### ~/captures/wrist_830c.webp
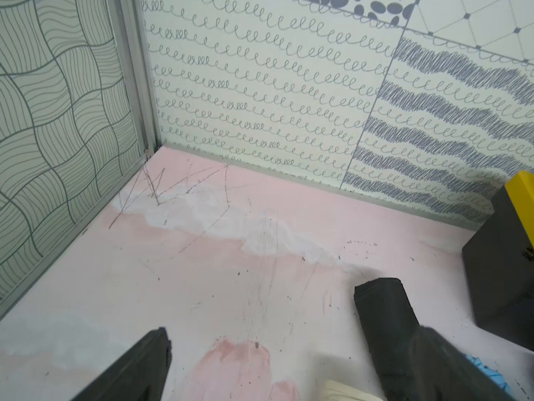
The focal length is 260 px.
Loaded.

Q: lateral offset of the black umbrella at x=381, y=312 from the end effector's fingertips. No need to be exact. 11 centimeters to the right
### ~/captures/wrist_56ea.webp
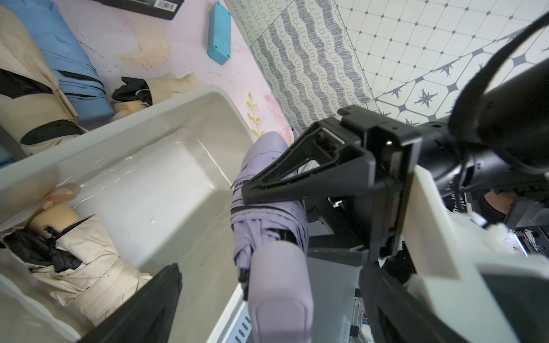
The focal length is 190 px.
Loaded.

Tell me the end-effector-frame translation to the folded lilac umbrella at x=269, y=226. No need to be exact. 0 centimeters to the left; 1 centimeter up; 2 centimeters forward
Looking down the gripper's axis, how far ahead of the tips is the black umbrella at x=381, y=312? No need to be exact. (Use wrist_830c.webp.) 15 centimeters
